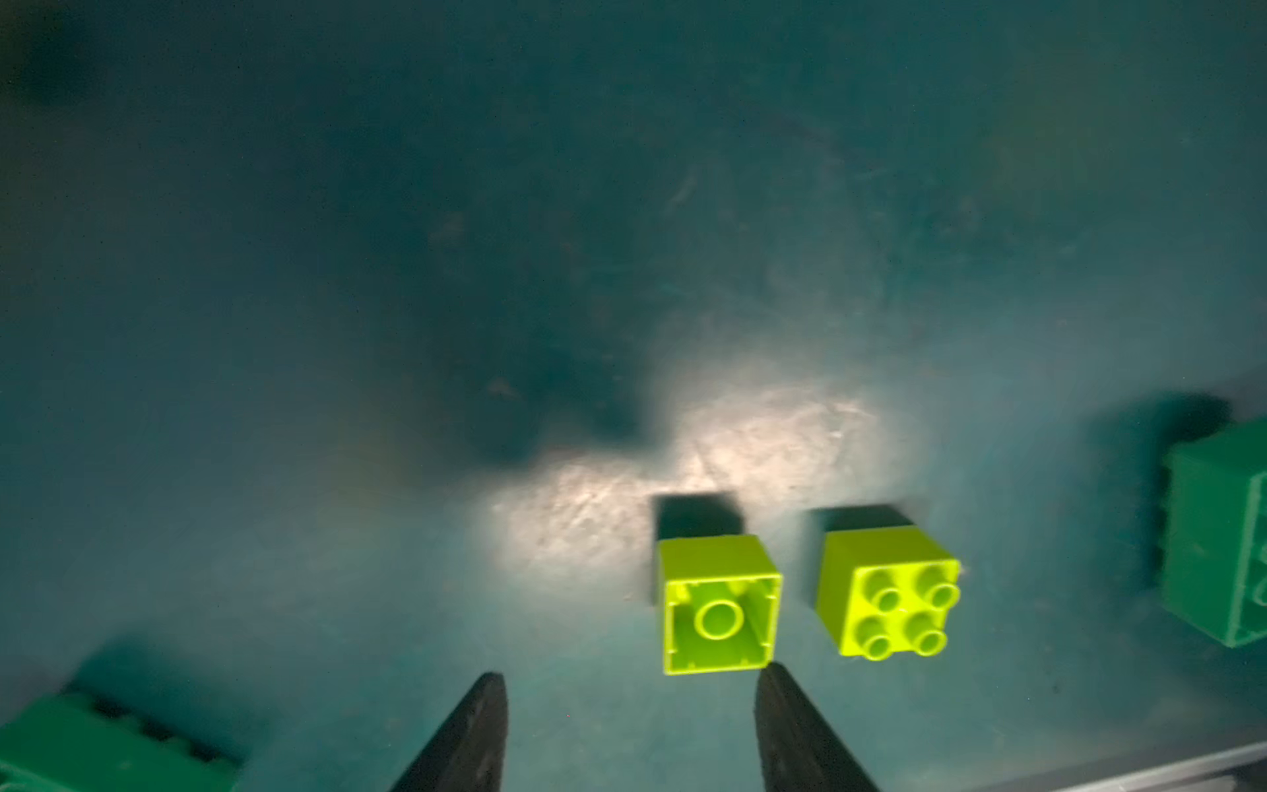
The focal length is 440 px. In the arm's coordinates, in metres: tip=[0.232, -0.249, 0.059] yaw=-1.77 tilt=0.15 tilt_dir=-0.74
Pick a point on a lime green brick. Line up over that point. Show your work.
Lime green brick: at (719, 575)
Where the gripper would land: (610, 534)
Error right in the image ≈ 0.030 m
Error up in the image ≈ -0.001 m
Image right, in the arm's axes = (cos(yaw), sin(yaw)) = (cos(-1.77), sin(-1.77)) = (-0.198, -0.980)
Image up, in the arm's axes = (-sin(yaw), cos(yaw)) = (0.980, -0.198)
Move = error right · image right + error up · image up = 0.030 · (-0.198, -0.980) + (-0.001) · (0.980, -0.198) = (-0.007, -0.029) m
Goal = tip + move = (0.232, -0.249) + (-0.007, -0.029) = (0.225, -0.278) m
Distance to move = √((-0.007)² + (-0.029)²) = 0.030 m
Lined up to begin with (within 0.02 m)? 0.030 ≥ 0.02, so no
